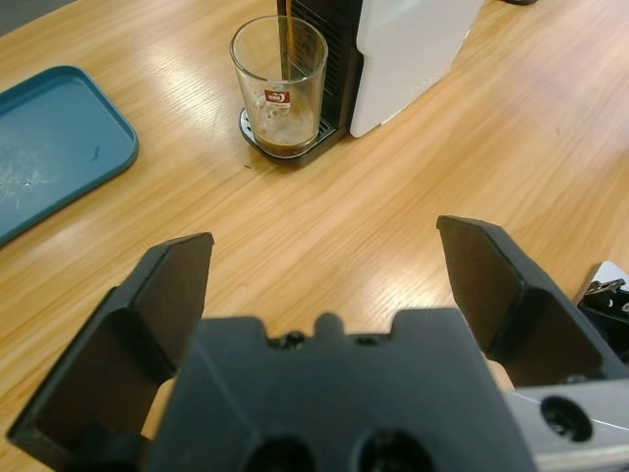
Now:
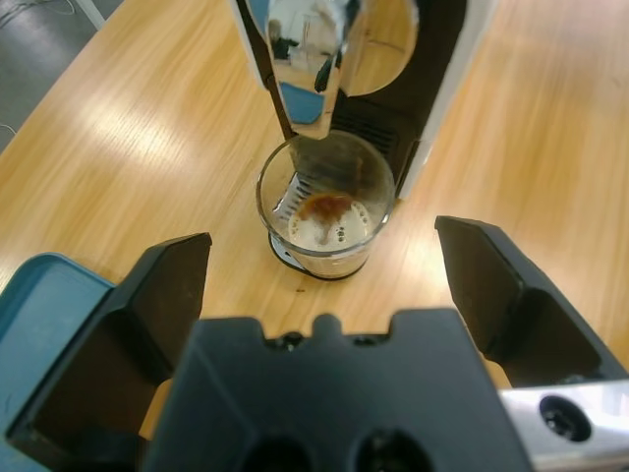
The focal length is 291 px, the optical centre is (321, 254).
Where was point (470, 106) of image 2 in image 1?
[435, 102]
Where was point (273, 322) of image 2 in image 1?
[214, 177]
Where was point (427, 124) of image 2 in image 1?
[359, 27]
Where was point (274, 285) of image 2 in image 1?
[228, 155]
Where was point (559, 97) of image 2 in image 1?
[506, 123]
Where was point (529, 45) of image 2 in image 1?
[501, 83]
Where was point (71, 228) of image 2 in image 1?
[98, 61]
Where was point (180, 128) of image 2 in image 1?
[215, 30]
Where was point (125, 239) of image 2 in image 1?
[133, 82]
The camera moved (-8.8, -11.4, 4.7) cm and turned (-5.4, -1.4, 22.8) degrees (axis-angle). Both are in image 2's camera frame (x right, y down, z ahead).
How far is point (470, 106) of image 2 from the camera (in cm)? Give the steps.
In image 1: (435, 102)
Lens distortion: small
Corrected for the turn = (435, 102) rotated by (5.4, 1.4, -22.8) degrees = (372, 27)
Disparity in x = 372 − 470 = -98 px
Pixels from centre = 372 − 321 = 51 px
Depth = (focal length × move right − pixels from centre × move ahead) ÷ disparity = (291 × (-8.8) − 51 × 4.7) ÷ (-98) = (-2560.8 − 239.7) ÷ (-98) = -2800.5 ÷ (-98) = 28.6 cm
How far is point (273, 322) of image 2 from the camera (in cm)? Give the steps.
In image 1: (214, 177)
Lens distortion: small
Corrected for the turn = (214, 177) rotated by (5.4, 1.4, -22.8) degrees = (192, 196)
Disparity in y = 196 − 322 = -126 px
Pixels from centre = 196 − 254 = -58 px
Depth = (focal length × move down − pixels from centre × move ahead) ÷ disparity = (291 × (-11.4) − (-58) × 4.7) ÷ (-126) = (-3317.4 − (-272.6)) ÷ (-126) = -3044.8 ÷ (-126) = 24.2 cm
